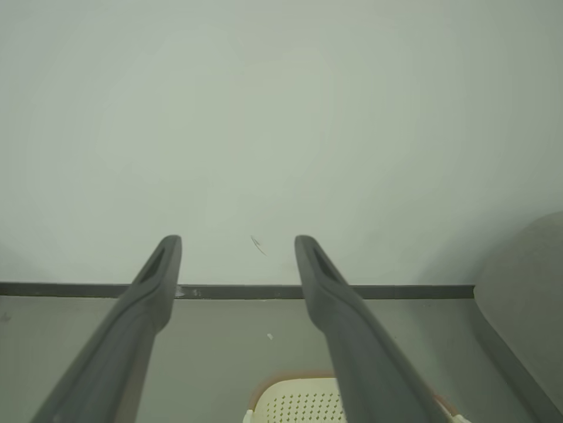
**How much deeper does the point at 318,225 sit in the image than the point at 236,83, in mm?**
~173 mm

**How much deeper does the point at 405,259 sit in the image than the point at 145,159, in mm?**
~190 mm

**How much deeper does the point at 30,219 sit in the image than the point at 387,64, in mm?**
~101 mm

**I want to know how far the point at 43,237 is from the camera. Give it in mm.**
~595 mm

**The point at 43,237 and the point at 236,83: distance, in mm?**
~562 mm

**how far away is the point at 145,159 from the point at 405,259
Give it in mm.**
~612 mm

